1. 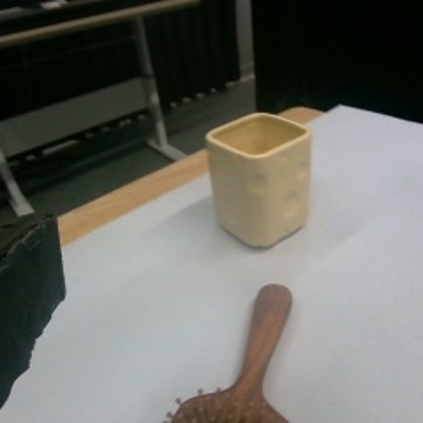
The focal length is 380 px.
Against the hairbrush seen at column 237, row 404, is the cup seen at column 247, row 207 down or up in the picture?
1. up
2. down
1.
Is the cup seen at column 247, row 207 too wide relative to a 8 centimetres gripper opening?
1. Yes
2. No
1.
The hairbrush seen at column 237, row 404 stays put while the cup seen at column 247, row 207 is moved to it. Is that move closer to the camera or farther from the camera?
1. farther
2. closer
2.
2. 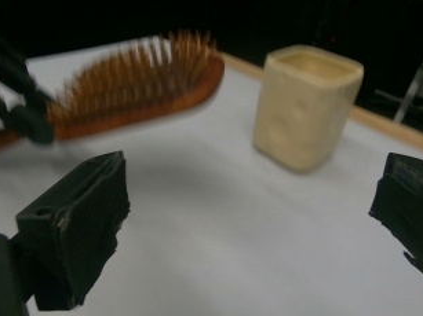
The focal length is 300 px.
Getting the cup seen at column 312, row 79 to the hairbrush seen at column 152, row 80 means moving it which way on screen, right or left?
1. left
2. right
1.
